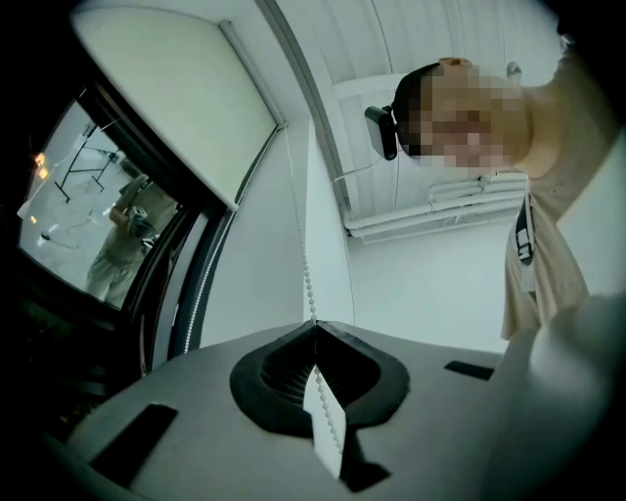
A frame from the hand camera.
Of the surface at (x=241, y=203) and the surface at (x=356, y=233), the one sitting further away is the surface at (x=356, y=233).
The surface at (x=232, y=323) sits 23.3 centimetres from the camera.
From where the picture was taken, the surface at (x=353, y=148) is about 118.6 centimetres away.
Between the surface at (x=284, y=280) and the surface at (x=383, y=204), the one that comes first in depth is the surface at (x=284, y=280).
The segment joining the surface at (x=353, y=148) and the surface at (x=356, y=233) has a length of 89.9 centimetres.
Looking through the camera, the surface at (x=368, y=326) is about 142.0 centimetres away.
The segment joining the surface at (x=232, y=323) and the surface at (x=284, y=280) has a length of 12.9 centimetres.
